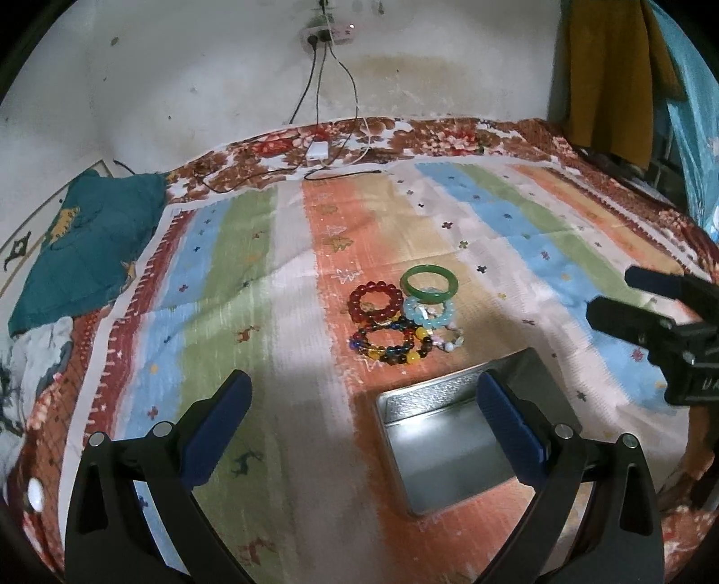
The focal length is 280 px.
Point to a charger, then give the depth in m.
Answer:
(318, 151), 0.782 m

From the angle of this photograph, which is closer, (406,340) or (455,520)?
(455,520)

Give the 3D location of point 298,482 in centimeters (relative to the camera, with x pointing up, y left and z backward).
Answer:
(-15.1, 5.4, -18.4)

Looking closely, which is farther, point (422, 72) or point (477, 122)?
point (477, 122)

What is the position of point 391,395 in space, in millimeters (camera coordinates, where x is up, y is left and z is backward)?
(-67, -18, -179)

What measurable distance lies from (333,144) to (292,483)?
0.92 metres

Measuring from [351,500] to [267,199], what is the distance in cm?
60.2

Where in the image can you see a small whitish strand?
[450, 340]

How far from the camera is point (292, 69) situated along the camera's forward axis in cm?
69.8

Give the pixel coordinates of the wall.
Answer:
(180, 81)

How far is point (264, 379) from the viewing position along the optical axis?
0.26 m

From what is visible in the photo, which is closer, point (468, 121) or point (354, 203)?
point (354, 203)

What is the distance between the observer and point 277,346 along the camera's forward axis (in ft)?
0.97

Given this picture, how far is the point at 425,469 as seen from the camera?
0.19m

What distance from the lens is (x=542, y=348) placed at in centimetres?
26.0

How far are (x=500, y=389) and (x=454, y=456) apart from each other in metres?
0.15

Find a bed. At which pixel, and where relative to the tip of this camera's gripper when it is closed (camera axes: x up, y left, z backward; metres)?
(450, 135), offset (0.614, -0.307, -0.707)

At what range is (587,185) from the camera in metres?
0.68

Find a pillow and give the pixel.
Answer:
(86, 243)

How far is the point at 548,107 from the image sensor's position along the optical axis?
36.27 inches

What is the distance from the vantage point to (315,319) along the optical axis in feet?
1.07

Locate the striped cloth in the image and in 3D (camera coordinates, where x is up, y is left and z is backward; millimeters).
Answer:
(252, 324), at (-34, 140, -323)

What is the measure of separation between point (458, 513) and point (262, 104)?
1140mm
